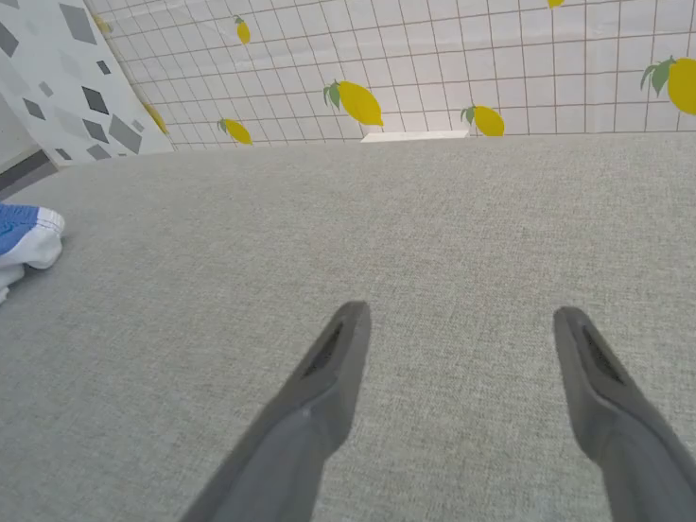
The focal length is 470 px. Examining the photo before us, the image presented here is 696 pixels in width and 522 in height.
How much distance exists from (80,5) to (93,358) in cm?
112.3

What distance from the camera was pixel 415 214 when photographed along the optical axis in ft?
0.85

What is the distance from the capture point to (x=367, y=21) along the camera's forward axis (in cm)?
81.5

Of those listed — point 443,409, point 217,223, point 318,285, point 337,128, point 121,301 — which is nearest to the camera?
point 443,409

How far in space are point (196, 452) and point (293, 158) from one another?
26.5cm

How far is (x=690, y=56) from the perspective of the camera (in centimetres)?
59.2

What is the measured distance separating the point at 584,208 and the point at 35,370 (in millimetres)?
279

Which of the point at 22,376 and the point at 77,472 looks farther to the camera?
the point at 22,376

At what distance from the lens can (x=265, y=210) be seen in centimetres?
31.7

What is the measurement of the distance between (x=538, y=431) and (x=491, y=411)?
0.02 metres

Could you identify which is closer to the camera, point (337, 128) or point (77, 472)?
point (77, 472)

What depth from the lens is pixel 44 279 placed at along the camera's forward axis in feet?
1.09

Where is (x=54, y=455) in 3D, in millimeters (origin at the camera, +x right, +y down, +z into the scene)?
(-113, 76, 204)

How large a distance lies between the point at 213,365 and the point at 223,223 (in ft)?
0.42

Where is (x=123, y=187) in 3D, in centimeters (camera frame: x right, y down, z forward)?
(-18.5, -6.1, 44.1)

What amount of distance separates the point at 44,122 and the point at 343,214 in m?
1.47

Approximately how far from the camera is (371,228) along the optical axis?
0.852ft

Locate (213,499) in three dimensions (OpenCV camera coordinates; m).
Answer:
(-0.017, 0.031, 0.064)

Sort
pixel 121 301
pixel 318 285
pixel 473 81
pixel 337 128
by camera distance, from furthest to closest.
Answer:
pixel 337 128 > pixel 473 81 > pixel 121 301 > pixel 318 285

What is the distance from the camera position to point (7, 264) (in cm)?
31.6

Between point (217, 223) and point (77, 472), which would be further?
point (217, 223)

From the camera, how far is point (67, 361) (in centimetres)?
25.0

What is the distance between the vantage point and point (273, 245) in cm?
27.7
